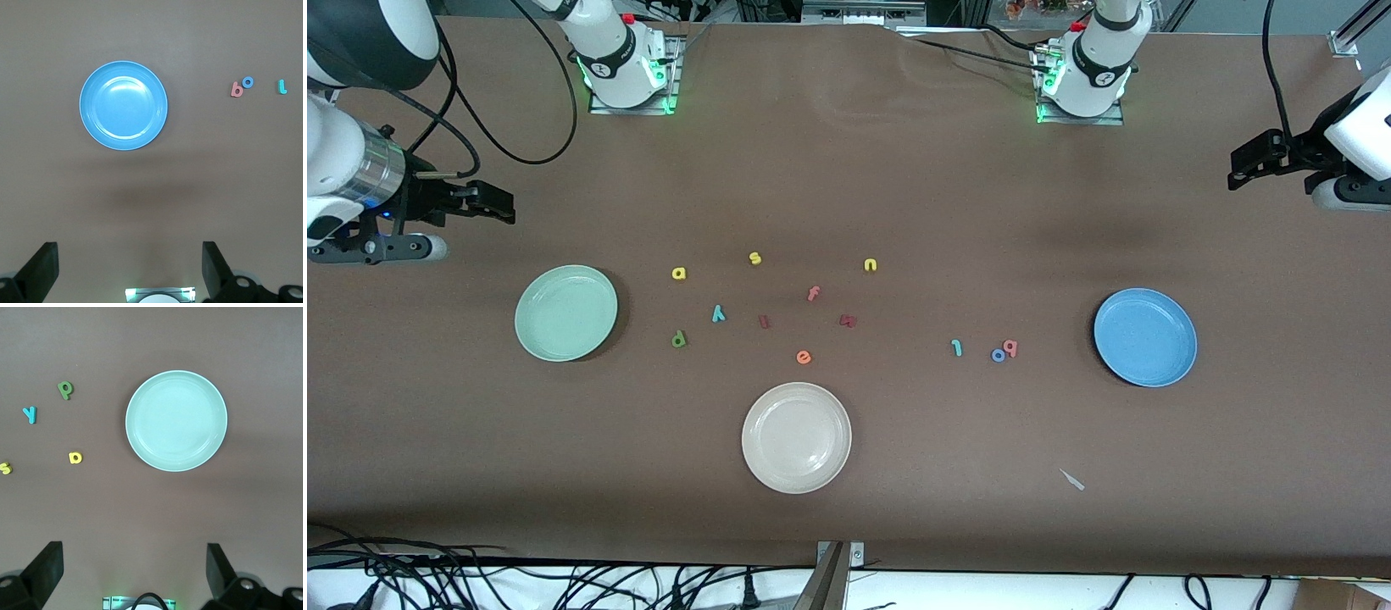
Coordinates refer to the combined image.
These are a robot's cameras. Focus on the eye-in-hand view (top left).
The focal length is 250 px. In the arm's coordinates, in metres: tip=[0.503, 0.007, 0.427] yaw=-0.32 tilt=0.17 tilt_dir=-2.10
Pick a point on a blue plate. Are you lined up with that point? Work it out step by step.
Blue plate: at (124, 105)
Spot straight below the gripper: (147, 135)
Offset right in the image ≈ -0.054 m
Offset up in the image ≈ 0.068 m
Image right, in the arm's axes = (cos(yaw), sin(yaw)) = (cos(-0.32), sin(-0.32)) = (0.949, -0.315)
Image up, in the arm's axes = (-sin(yaw), cos(yaw)) = (0.315, 0.949)
Move = offset right × image right + offset up × image up = -0.054 × (0.949, -0.315) + 0.068 × (0.315, 0.949) = (-0.030, 0.082) m
Target = tip + move = (0.503, 0.007) + (-0.030, 0.082) = (0.473, 0.089) m
Distance to move = √((-0.030)² + 0.082²) = 0.087 m
Lined up (within 0.02 m)? 0.087 ≥ 0.02, so no
